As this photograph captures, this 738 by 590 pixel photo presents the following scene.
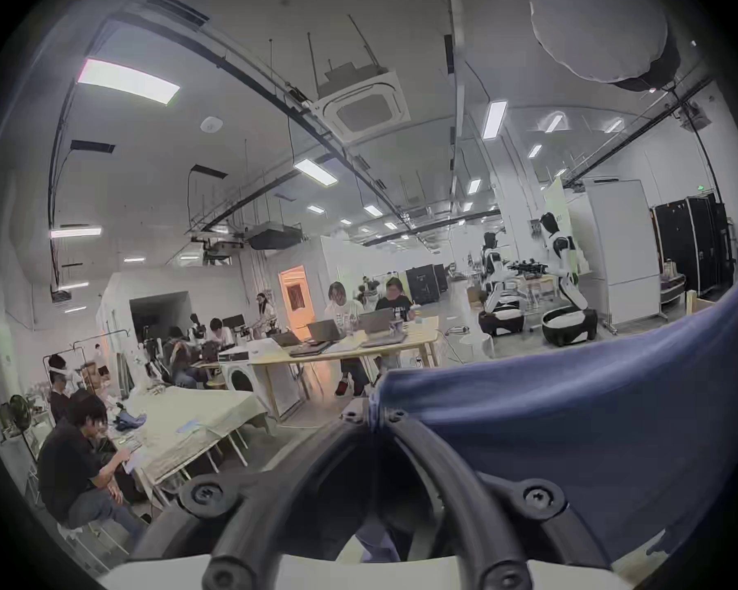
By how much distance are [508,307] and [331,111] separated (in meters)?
3.738

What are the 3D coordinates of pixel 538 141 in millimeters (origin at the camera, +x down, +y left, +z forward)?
(-4438, -4802, 4511)

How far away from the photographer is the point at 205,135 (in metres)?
3.354

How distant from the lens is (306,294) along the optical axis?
7.081 metres

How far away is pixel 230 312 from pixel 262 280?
153.8 centimetres

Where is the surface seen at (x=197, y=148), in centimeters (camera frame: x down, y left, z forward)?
(-335.4, 385.6, 363.4)

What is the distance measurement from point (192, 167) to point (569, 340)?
797.3 cm

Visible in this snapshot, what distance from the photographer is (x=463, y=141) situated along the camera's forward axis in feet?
17.336

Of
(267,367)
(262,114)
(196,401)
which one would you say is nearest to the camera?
(196,401)

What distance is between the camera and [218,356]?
2.247 meters

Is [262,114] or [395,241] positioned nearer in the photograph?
[262,114]

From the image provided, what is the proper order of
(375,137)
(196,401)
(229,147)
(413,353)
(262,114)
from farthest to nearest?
(375,137)
(229,147)
(262,114)
(413,353)
(196,401)

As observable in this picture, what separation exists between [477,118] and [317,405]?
6.967m

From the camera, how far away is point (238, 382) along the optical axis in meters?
2.188

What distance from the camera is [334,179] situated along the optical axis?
4225 mm

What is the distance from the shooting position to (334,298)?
2.633m

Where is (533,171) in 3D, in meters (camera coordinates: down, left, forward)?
(-3.033, -3.949, 4.199)

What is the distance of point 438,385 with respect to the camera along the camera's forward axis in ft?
0.421

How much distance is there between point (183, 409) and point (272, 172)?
583.2cm

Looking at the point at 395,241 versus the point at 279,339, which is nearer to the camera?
the point at 279,339

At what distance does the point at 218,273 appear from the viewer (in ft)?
20.812

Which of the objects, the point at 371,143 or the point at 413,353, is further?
the point at 371,143

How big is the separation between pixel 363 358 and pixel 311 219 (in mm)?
6301
